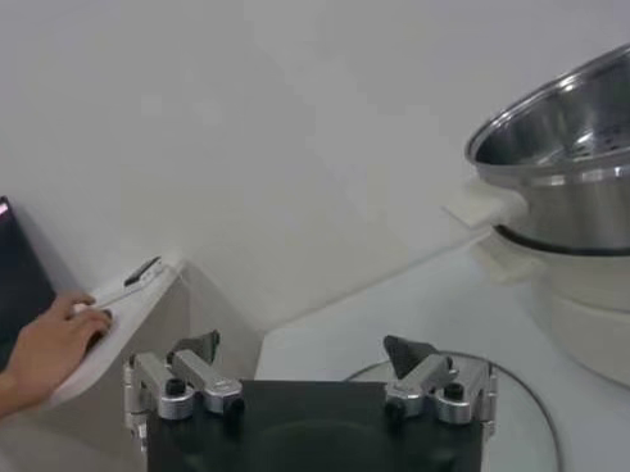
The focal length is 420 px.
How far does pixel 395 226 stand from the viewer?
0.717m

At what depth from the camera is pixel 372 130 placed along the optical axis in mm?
674

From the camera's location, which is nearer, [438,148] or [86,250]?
[438,148]

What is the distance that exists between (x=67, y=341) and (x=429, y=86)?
0.604 m

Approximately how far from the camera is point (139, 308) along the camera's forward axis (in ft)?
1.942

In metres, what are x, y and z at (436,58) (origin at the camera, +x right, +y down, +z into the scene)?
(0.178, -0.261, 0.638)

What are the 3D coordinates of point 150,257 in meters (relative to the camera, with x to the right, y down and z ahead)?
(-0.305, 0.039, 0.764)

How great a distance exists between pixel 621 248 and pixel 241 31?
0.567 m

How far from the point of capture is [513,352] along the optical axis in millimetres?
465

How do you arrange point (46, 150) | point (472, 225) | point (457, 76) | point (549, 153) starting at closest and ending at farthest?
point (472, 225) < point (549, 153) < point (457, 76) < point (46, 150)

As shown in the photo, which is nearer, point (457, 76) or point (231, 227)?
point (457, 76)

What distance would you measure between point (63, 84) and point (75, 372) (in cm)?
48.7

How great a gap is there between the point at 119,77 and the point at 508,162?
591mm

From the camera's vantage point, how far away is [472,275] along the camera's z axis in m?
0.628

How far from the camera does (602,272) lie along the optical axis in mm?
312

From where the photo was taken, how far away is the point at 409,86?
652 mm

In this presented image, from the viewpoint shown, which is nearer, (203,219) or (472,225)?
(472,225)

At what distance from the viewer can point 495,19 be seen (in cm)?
61.8

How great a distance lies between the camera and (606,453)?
13.30 inches

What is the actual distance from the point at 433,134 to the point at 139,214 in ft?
1.695

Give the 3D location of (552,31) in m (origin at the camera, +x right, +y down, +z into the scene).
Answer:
(0.332, -0.287, 0.620)

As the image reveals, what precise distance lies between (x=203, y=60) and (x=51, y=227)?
425 mm

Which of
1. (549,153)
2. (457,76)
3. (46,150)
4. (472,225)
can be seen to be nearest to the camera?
(472,225)
